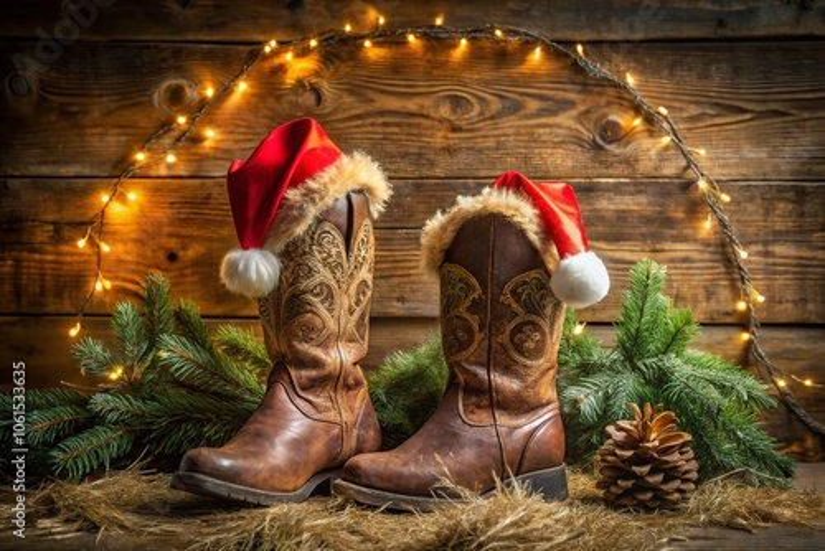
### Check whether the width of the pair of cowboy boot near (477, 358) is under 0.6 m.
Yes

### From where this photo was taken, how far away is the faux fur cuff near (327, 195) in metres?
Around 1.33 m

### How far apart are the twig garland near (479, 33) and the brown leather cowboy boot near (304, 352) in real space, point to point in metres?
Around 0.53 m

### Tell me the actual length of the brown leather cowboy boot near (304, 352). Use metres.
Around 0.37 m

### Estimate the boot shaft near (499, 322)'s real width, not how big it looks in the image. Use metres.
Around 0.13 m

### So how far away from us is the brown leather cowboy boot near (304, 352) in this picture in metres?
Around 1.34 m

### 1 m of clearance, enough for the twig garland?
Yes

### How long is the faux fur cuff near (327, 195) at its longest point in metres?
Around 0.14 m

